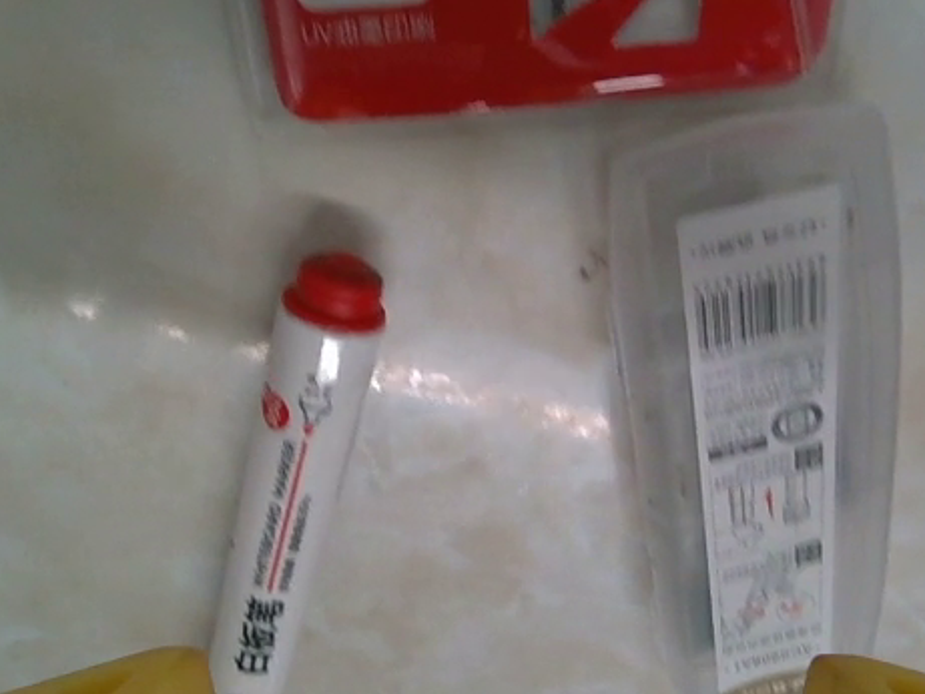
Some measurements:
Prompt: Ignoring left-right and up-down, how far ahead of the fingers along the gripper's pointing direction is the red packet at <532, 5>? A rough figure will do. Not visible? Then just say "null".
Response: 2 in.

